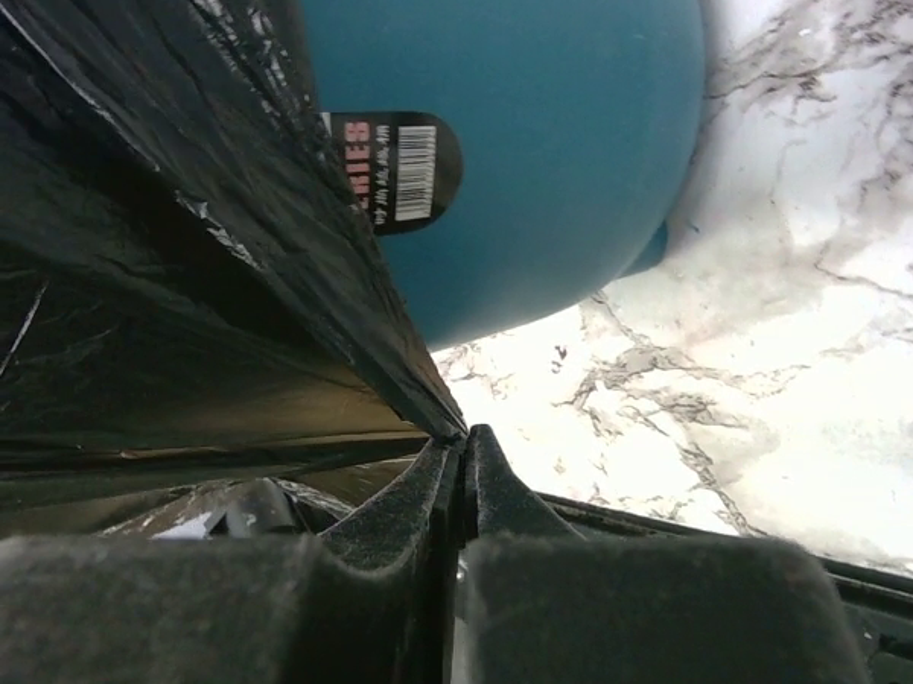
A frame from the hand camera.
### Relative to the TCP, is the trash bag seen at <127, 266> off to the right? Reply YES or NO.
NO.

